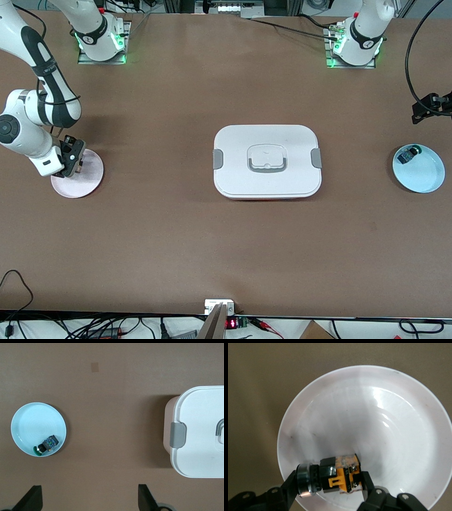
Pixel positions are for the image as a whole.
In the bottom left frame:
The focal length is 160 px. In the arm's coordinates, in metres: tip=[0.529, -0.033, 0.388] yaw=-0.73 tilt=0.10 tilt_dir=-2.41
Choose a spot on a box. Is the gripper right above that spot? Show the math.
Box: at (205, 433)
Where the gripper would land: (99, 423)
Offset right in the picture: about 0.268 m
Offset up in the picture: about -0.004 m
Picture right, in the arm's axes = (cos(yaw), sin(yaw)) = (cos(-0.73), sin(-0.73)) = (0.745, -0.667)
Picture up, in the arm's axes = (-sin(yaw), cos(yaw)) = (0.667, 0.745)
Move = offset right * picture right + offset up * picture up = 0.268 * (0.745, -0.667) + (-0.004) * (0.667, 0.745) = (0.197, -0.182) m
Target = tip + move = (0.529, -0.033) + (0.197, -0.182) = (0.726, -0.215) m
Length of the move = sqrt(0.197^2 + (-0.182)^2) = 0.268 m
Lined up (within 0.02 m)? 0.268 >= 0.02, so no
